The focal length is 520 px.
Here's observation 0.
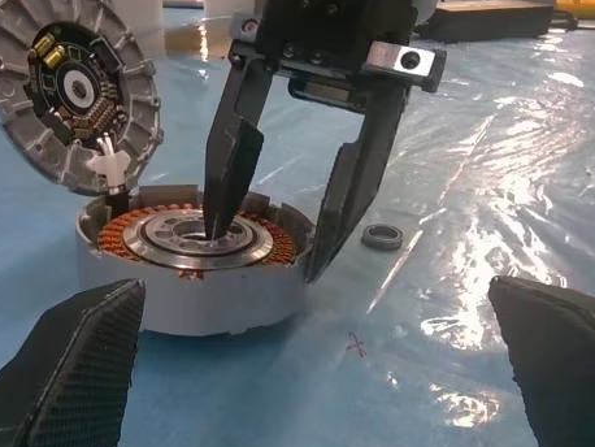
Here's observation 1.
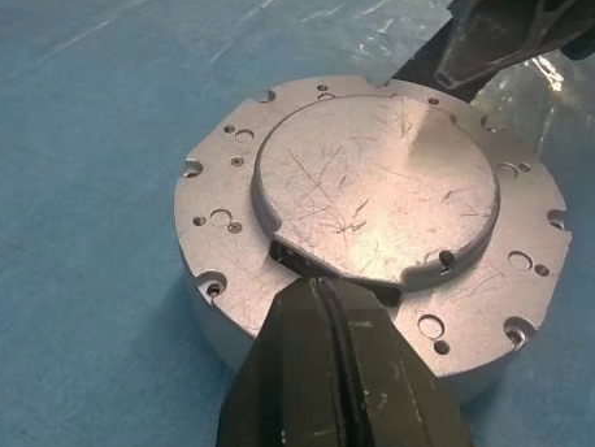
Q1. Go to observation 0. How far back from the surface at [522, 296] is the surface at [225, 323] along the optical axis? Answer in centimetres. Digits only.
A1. 8.8

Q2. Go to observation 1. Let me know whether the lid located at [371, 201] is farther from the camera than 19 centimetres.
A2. no

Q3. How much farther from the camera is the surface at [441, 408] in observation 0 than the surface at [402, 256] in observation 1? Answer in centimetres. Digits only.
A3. 6.8

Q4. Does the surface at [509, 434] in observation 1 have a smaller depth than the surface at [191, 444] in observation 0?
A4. yes

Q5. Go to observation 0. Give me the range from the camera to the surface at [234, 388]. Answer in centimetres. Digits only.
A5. 18.1

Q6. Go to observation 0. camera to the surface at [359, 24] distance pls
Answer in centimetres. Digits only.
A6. 17.2

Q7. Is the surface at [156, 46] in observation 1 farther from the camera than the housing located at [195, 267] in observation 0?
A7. yes

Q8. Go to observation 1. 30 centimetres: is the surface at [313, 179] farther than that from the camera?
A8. no

